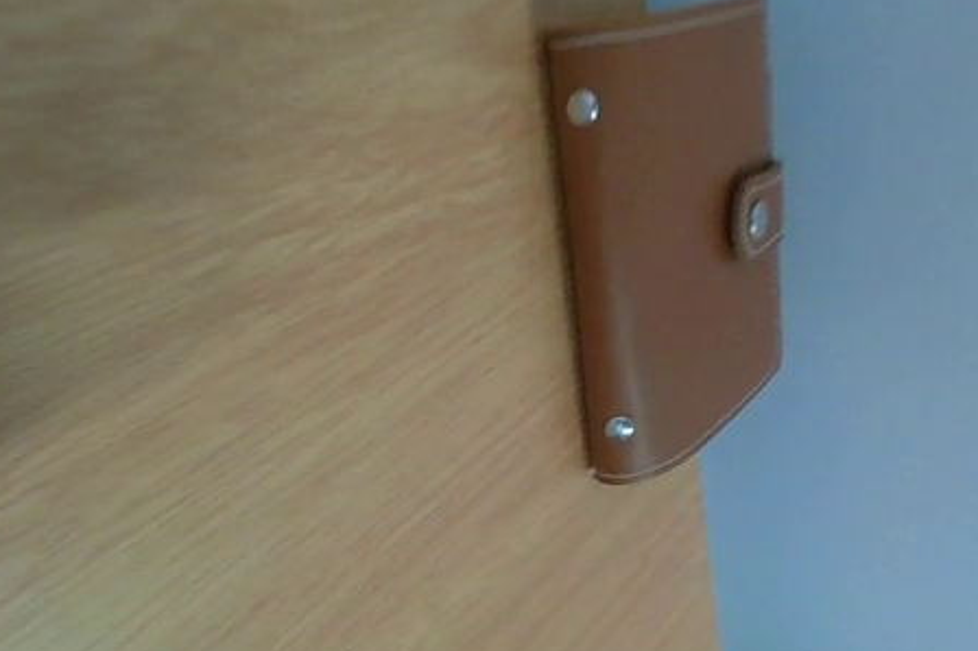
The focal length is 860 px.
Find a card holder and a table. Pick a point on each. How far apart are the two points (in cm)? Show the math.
Card holder: at (664, 234), depth ≈ 19.8 cm
Table: at (197, 333), depth ≈ 12.6 cm
Difference in the image plane ≈ 8.3 cm
Depth difference = 19.8 - 12.6 = 7.2 cm
Total distance = sqrt(difference in the image plane^2 + depth difference^2) = sqrt(8.3^2 + 7.2^2) = 11.0 cm
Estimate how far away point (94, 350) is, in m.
0.115
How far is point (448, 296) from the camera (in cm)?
16.5
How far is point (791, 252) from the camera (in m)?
0.263
